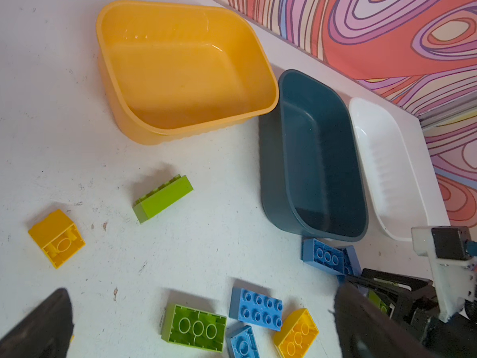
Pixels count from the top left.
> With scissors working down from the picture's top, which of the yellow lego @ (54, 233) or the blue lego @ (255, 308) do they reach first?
the yellow lego
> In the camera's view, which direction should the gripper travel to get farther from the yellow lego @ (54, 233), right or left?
right
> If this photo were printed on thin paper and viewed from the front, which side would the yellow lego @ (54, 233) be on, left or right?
left
